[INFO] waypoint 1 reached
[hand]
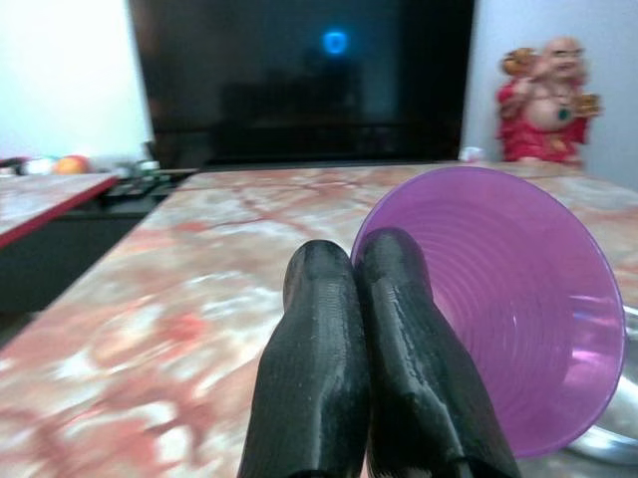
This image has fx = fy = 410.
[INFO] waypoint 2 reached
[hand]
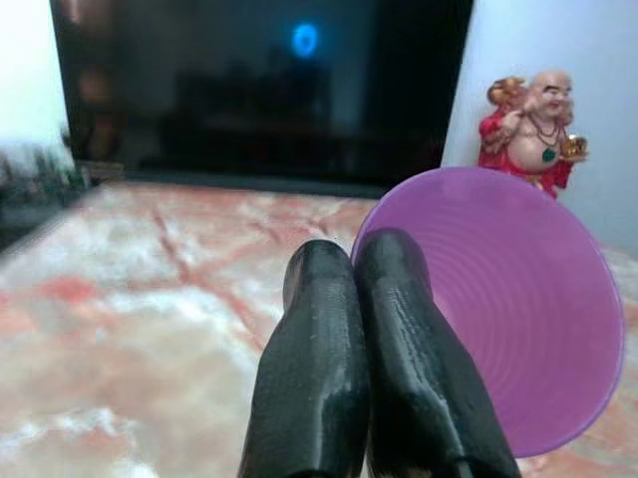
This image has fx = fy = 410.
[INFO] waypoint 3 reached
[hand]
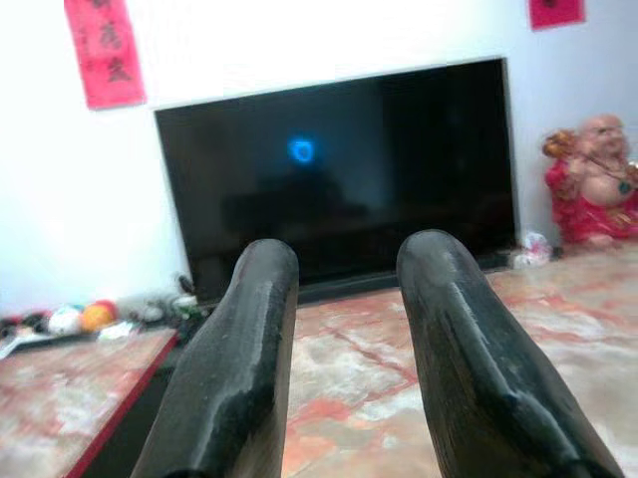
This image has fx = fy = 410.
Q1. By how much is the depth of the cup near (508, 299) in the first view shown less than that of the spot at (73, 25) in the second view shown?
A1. 871 mm

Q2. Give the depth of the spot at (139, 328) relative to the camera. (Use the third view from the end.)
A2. approx. 393 mm

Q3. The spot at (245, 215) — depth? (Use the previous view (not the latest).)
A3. approx. 691 mm

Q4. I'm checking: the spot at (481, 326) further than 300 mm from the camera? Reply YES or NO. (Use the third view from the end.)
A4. NO

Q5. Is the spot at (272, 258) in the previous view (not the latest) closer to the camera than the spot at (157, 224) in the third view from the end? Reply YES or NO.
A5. YES

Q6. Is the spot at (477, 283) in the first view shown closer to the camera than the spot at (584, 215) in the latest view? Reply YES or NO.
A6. YES

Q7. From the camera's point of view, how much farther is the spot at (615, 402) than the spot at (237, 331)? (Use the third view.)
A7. approx. 358 mm

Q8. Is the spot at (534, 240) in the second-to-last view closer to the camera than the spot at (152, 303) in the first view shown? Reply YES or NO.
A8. YES

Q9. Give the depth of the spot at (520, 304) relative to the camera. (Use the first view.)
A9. approx. 135 mm

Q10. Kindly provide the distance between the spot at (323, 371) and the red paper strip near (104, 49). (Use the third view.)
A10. approx. 1254 mm

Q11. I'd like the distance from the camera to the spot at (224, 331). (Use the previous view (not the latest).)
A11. approx. 382 mm

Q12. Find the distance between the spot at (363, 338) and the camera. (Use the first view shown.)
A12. approx. 68 mm

